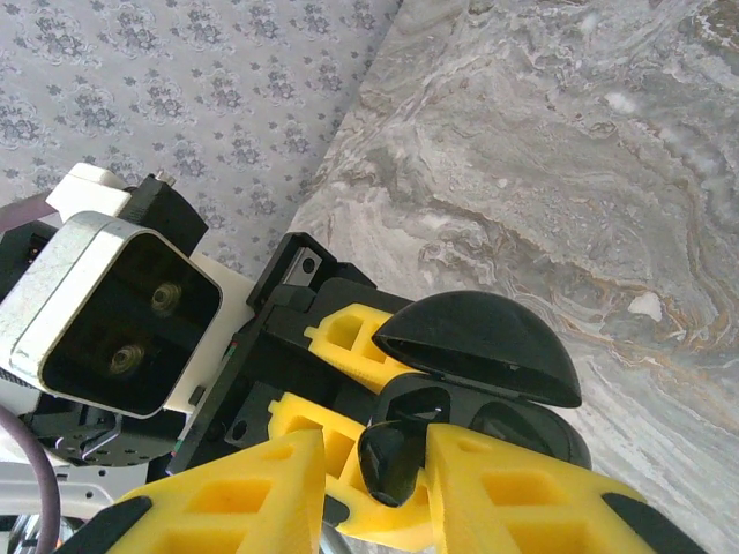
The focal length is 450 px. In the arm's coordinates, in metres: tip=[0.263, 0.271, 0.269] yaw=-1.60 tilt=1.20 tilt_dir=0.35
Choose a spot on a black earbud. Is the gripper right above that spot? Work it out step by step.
Black earbud: at (392, 463)
Spot straight below the gripper: (376, 447)
Gap right in the image ≈ 0.003 m
Gap up in the image ≈ -0.004 m
Image right, in the arm's axes = (cos(yaw), sin(yaw)) = (cos(-1.60), sin(-1.60)) = (-0.029, -1.000)
Image up, in the arm's axes = (-sin(yaw), cos(yaw)) = (1.000, -0.029)
Move = gap right × image right + gap up × image up = 0.003 × (-0.029, -1.000) + (-0.004) × (1.000, -0.029) = (-0.004, -0.003) m
Target = tip + move = (0.263, 0.271) + (-0.004, -0.003) = (0.259, 0.268) m
Distance to move = √((-0.004)² + (-0.003)²) = 0.005 m
Lined up (within 0.02 m)? 0.005 < 0.02, so yes
